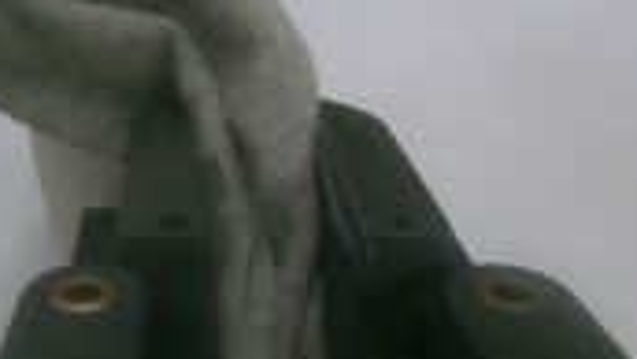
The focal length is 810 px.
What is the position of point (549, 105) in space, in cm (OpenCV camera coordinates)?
(10.8, -3.6, 40.9)

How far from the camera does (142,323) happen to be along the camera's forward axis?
68 millimetres

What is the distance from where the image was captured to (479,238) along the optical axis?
344mm

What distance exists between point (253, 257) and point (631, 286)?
0.949 feet

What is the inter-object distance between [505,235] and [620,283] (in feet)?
0.156

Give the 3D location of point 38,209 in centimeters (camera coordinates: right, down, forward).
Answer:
(-10.5, 1.2, 29.2)

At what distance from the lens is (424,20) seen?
428 millimetres

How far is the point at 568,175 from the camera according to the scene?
1.252 ft

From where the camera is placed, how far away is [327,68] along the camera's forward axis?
384 mm

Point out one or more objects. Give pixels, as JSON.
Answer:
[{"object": "grey cloth", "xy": [131, 24]}]

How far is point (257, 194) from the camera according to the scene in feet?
0.312

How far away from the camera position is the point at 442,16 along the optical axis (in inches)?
17.06

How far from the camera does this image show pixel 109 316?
67mm

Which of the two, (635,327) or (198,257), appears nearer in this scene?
(198,257)

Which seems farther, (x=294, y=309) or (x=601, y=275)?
(x=601, y=275)

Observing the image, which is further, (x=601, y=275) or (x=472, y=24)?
(x=472, y=24)

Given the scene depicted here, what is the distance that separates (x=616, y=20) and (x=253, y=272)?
16.76 inches

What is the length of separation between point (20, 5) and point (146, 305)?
38 millimetres
